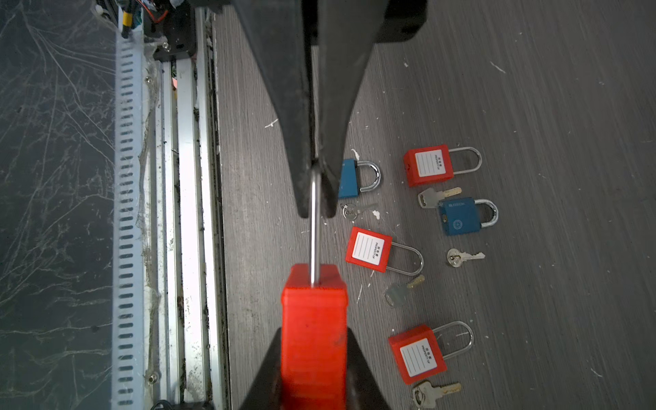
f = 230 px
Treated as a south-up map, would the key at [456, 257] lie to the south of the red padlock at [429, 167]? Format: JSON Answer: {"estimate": "no"}
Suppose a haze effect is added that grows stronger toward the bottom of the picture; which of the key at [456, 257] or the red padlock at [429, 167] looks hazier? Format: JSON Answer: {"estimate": "the key"}
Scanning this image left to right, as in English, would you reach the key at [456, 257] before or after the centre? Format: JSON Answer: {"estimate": "after"}
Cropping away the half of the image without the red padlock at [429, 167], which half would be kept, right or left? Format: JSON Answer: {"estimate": "right"}
